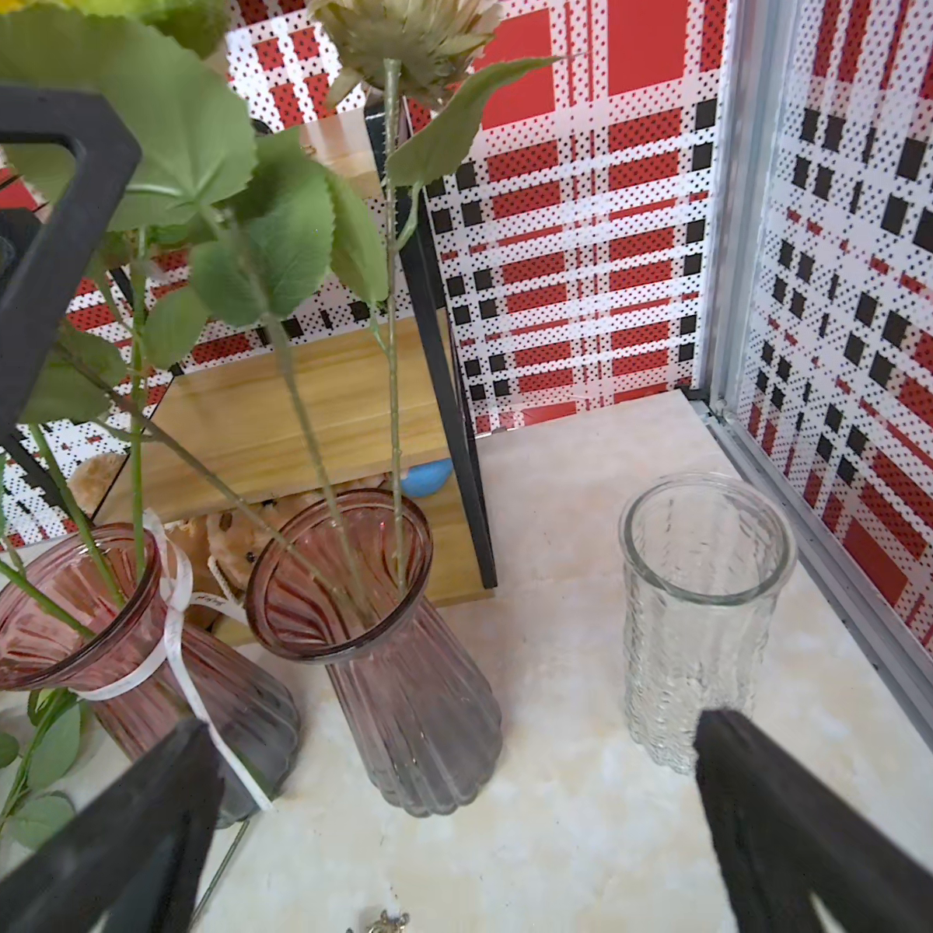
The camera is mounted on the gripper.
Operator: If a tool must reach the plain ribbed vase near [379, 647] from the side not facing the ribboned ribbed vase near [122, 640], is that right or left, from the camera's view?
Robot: right
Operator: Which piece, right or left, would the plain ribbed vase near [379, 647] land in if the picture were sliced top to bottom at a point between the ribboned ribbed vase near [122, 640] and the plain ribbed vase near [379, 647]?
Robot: right
